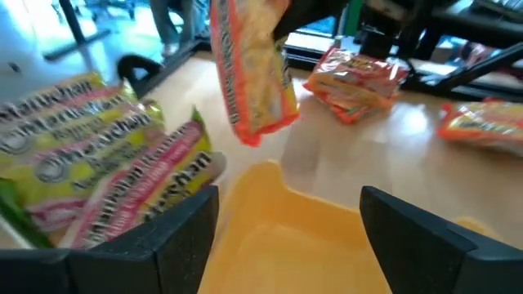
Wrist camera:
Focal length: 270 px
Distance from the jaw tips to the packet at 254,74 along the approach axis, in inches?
Roughly 5.5 in.

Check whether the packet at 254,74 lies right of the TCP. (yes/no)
No.

